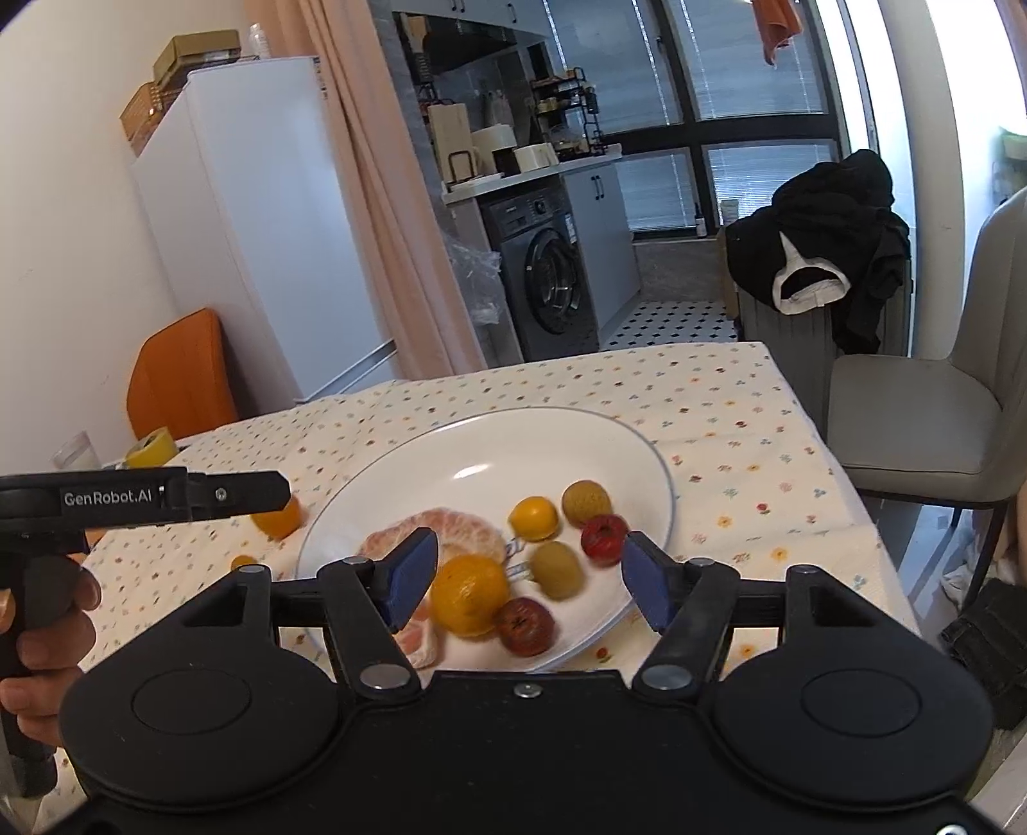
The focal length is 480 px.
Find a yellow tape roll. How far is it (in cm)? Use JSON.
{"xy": [158, 448], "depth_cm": 50.7}
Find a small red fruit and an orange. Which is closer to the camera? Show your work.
Small red fruit: at (604, 534), depth ≈ 22.5 cm
Orange: at (468, 593), depth ≈ 20.3 cm
Compare the depths: 20.3 < 22.5
Closer to the camera: orange
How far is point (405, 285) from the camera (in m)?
1.23
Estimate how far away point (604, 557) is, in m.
0.22
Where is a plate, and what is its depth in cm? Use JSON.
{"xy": [479, 465], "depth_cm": 31.8}
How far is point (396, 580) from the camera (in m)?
0.10
